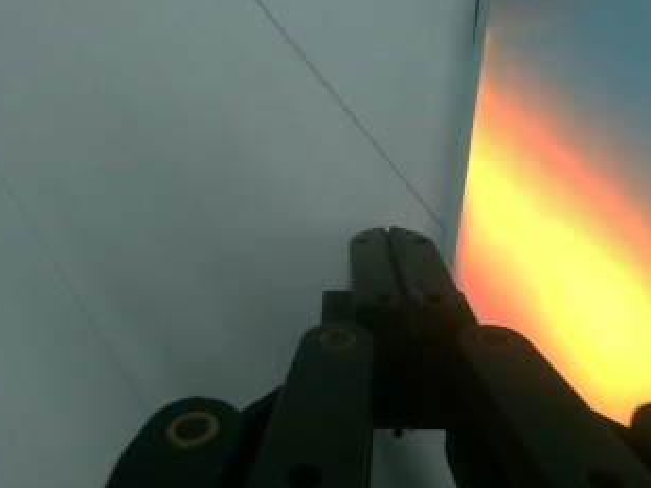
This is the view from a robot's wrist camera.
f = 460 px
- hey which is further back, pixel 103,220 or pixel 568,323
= pixel 103,220
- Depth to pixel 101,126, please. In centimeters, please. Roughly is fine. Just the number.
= 14
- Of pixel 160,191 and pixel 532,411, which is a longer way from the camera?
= pixel 160,191
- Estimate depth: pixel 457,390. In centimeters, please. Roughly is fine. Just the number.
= 7
